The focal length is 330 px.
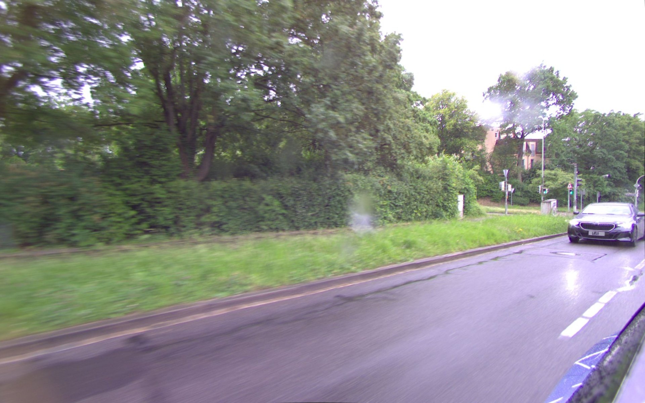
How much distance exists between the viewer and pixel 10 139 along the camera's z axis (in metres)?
7.86

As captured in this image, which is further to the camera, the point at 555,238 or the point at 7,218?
the point at 555,238

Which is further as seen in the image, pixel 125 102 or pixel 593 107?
pixel 593 107

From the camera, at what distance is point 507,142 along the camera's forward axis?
58.3m

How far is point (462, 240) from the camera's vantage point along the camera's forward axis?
9518mm

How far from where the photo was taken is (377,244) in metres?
7.80

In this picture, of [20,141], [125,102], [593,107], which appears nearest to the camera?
[125,102]

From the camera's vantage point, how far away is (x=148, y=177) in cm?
857

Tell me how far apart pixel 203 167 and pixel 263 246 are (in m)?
6.32

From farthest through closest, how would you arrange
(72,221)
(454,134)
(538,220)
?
(454,134), (538,220), (72,221)

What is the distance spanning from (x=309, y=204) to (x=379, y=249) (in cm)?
479

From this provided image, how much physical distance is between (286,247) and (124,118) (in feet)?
32.4

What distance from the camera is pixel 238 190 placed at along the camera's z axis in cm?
983

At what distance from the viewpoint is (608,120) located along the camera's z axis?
55.4 meters

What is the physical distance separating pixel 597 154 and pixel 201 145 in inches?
2989

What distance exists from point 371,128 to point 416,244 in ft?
14.2

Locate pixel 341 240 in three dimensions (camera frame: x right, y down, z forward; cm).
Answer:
(55, 96, 776)

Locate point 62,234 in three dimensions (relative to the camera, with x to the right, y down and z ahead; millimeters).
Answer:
(-5453, 765, 7123)

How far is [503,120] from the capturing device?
52025 millimetres

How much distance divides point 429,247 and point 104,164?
8619mm

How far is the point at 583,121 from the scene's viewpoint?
66082 millimetres

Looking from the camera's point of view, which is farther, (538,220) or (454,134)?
(454,134)

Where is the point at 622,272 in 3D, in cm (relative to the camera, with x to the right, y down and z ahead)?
(638, 152, 698)
